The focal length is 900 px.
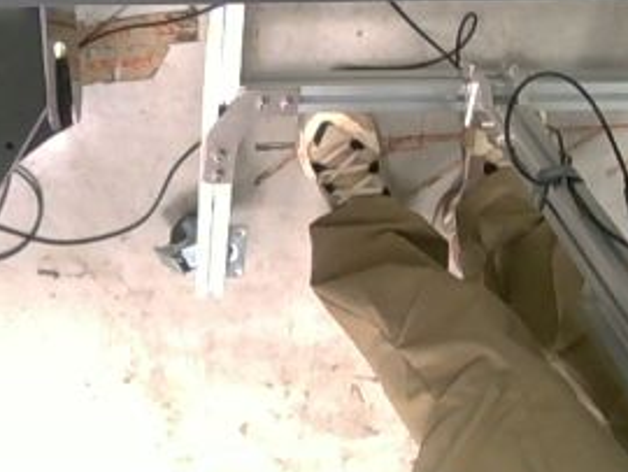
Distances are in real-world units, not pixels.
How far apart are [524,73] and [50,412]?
1044 millimetres

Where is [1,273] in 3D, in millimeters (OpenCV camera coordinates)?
(-527, 65, 1471)

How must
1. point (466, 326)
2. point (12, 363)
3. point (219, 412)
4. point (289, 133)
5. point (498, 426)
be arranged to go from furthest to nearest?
point (219, 412) > point (12, 363) > point (289, 133) > point (466, 326) > point (498, 426)

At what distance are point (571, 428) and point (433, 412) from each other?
0.134 m

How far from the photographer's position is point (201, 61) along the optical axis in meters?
1.285

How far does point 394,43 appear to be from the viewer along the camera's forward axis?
1.295 m

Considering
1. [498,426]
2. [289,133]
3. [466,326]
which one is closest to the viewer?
[498,426]

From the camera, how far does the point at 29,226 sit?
1.424 metres

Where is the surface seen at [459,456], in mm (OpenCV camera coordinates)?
(129, 199, 882)

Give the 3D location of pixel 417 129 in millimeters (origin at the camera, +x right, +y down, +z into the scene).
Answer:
(157, -168, 1411)

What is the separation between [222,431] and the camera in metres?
1.791

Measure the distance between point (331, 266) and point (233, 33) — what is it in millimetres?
341

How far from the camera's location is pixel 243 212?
4.829 ft

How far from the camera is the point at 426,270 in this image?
44.37 inches

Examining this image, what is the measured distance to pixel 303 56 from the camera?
50.07 inches

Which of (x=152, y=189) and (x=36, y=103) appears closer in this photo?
(x=36, y=103)

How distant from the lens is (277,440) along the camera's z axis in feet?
6.012

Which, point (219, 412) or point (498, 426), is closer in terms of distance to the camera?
point (498, 426)

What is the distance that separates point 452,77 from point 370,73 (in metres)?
0.115

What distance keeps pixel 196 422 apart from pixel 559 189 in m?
0.952

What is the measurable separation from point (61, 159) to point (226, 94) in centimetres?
33.6

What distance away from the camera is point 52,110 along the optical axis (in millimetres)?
958
